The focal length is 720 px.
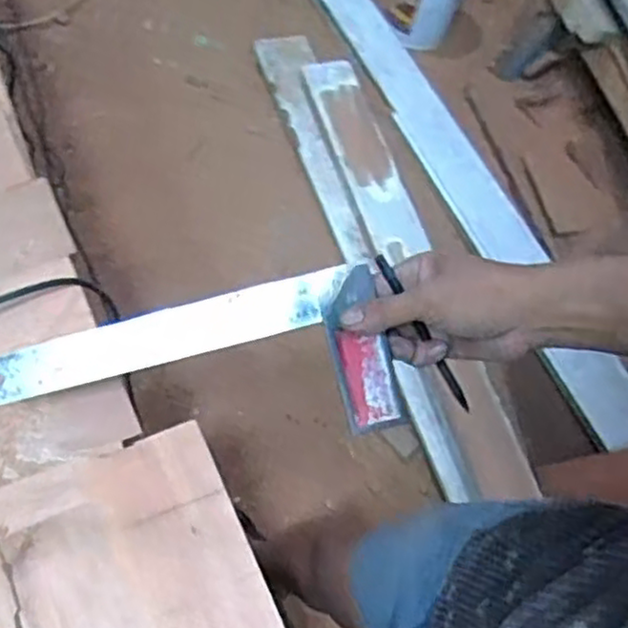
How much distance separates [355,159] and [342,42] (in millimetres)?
441

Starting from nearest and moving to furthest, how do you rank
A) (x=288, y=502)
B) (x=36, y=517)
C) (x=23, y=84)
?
(x=36, y=517)
(x=288, y=502)
(x=23, y=84)

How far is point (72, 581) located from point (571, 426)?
118.8 cm

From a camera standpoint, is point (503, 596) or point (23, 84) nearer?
point (503, 596)

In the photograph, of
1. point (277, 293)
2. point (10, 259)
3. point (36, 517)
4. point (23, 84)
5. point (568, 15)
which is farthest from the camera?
point (23, 84)

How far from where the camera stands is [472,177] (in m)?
1.769

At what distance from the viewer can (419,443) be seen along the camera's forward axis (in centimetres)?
145.0

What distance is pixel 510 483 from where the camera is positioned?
1416 mm

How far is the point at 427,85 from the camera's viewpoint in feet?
6.280

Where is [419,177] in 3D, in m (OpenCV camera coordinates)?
(0.235, -0.306, 1.746)

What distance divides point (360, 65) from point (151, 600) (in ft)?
5.310

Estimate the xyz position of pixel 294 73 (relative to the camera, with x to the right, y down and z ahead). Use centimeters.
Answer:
(-5.5, -57.9, 184.2)

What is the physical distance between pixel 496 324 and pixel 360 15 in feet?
5.525

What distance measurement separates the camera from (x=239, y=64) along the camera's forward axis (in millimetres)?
1874

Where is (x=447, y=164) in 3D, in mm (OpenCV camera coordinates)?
(301, -339, 1774)

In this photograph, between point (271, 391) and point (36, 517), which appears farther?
point (271, 391)

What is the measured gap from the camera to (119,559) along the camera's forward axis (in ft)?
1.815

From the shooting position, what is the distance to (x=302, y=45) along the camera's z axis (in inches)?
75.31

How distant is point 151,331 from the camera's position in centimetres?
53.1

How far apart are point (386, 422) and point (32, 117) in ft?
4.766

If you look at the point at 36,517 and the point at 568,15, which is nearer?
the point at 36,517

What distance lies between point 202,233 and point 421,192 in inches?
20.05

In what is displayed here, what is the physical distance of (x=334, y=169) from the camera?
1.695 metres
